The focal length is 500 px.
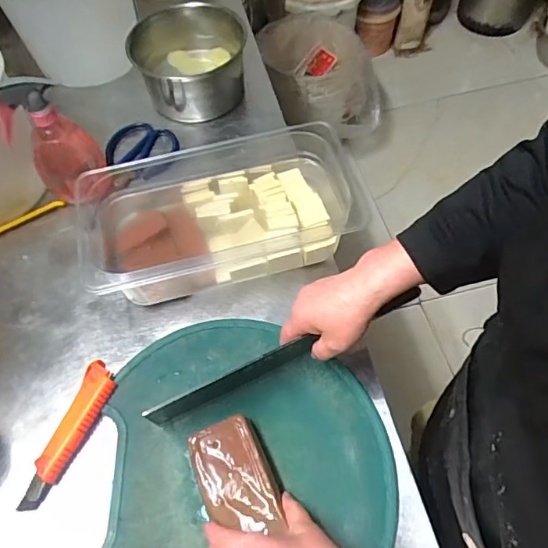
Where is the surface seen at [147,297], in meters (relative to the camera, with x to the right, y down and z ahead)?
(-0.153, 0.028, 0.604)

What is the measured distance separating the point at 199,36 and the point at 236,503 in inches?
26.89

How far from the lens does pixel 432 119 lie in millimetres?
1806

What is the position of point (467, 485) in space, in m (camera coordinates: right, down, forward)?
(0.156, 0.171, 0.404)

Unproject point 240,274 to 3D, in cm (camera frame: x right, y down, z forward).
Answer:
(-4.1, 0.0, 60.1)

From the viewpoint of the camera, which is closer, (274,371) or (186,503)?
(186,503)

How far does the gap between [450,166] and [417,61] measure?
50.5 cm

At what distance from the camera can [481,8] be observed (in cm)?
186.6

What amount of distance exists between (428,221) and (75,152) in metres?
0.474

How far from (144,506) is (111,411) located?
0.350ft

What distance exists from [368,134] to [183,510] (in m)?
1.439

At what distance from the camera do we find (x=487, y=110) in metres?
1.827

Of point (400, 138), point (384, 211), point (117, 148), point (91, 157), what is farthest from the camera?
point (400, 138)

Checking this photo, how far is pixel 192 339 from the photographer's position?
0.578m

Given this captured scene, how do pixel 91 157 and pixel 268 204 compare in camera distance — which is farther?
pixel 91 157

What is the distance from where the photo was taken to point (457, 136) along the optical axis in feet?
5.953

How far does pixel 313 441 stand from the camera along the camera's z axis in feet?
1.679

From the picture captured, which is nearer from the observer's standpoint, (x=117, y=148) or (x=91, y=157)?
(x=91, y=157)

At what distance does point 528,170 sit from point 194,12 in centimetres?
59.4

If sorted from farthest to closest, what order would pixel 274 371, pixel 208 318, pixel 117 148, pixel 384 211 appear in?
1. pixel 384 211
2. pixel 117 148
3. pixel 208 318
4. pixel 274 371

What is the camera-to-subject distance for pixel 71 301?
2.038 feet

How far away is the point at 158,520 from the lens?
480 mm

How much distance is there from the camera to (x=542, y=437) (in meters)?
0.246
